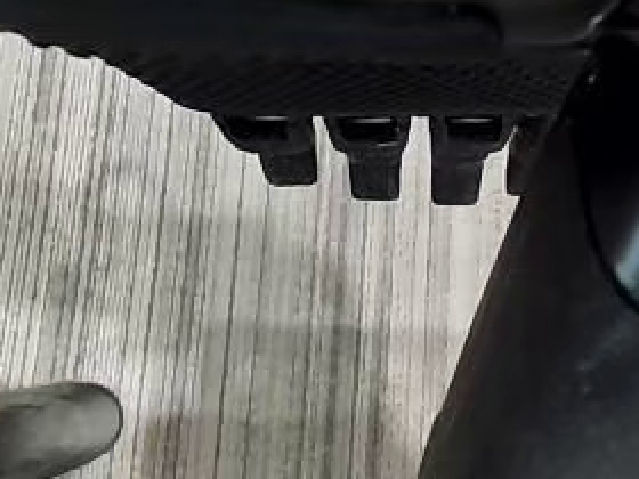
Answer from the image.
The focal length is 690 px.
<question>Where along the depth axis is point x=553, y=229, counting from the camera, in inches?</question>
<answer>approximately 2.6 inches</answer>
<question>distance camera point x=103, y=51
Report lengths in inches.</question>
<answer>approximately 3.0 inches</answer>
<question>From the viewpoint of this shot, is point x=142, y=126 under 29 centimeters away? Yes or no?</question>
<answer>no</answer>
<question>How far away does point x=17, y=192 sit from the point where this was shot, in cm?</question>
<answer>approximately 61.1 centimeters</answer>
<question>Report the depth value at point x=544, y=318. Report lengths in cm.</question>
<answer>approximately 6.6 centimeters</answer>
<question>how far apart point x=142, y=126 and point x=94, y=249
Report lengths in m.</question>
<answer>approximately 0.117 meters</answer>
